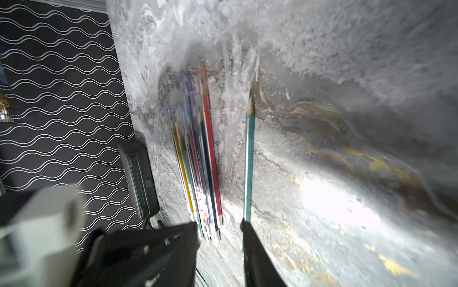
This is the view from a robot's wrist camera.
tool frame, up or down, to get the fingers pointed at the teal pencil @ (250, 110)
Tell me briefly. The gripper should go up.
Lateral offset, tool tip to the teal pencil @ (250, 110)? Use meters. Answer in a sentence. The horizontal offset in the image from the tool tip to the teal pencil @ (250, 110) is 0.024 m to the right.
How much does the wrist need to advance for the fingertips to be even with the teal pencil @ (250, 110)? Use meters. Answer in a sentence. Moving straight along its axis, the tool tip reaches the level of the teal pencil @ (250, 110) after 0.076 m.
